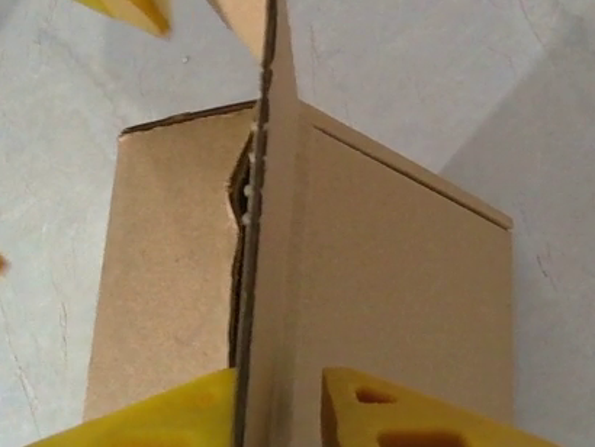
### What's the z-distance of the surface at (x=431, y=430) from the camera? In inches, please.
Estimated at 2.9 in.

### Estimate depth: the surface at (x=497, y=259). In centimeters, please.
The depth is 20.2 cm.

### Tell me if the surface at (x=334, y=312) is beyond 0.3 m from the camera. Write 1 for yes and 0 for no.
0

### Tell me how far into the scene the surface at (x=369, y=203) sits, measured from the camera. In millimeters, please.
Roughly 138 mm.

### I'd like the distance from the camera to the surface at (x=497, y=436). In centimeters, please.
About 7.1 cm.

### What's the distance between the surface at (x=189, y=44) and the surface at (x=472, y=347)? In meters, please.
I get 0.220 m.

